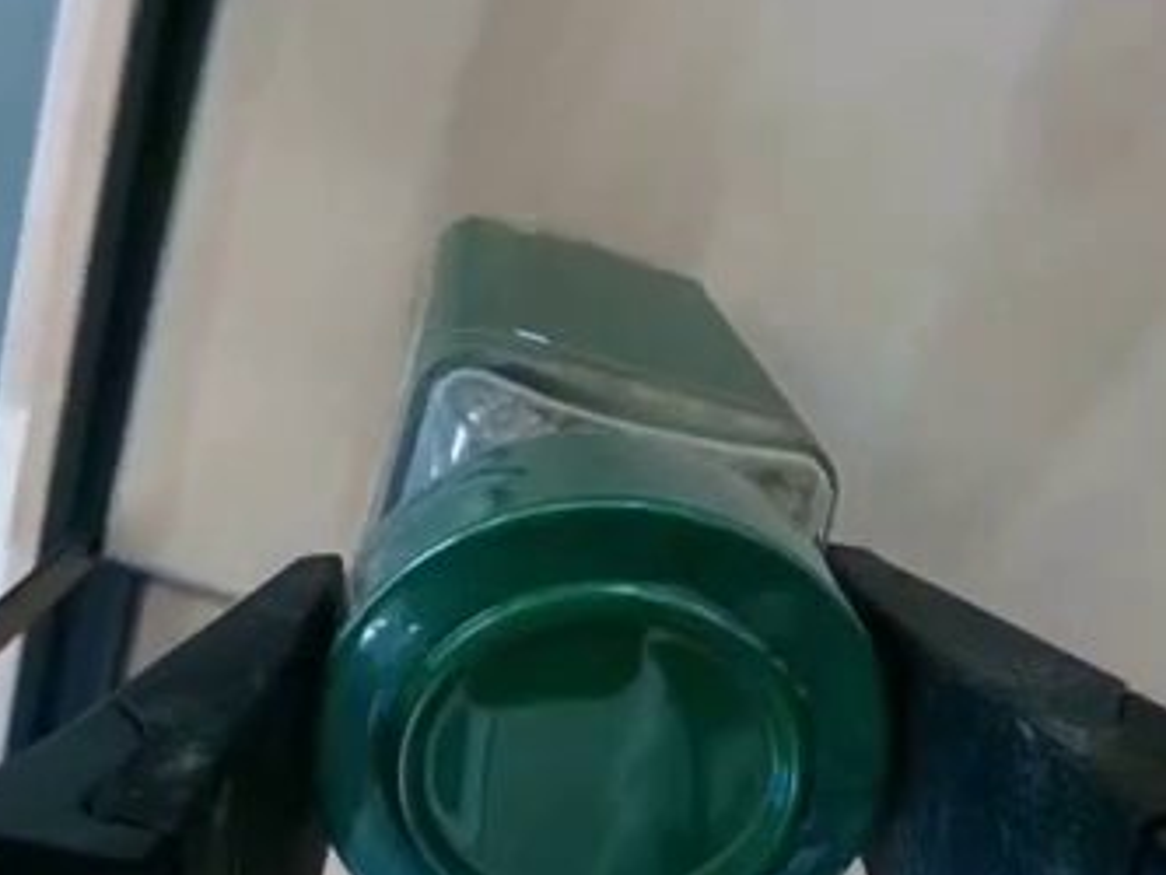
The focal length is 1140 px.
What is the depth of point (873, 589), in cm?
9.3
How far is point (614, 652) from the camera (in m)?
0.081
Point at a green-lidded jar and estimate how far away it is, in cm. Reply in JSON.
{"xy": [607, 691], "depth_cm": 8.2}
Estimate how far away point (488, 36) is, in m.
0.179
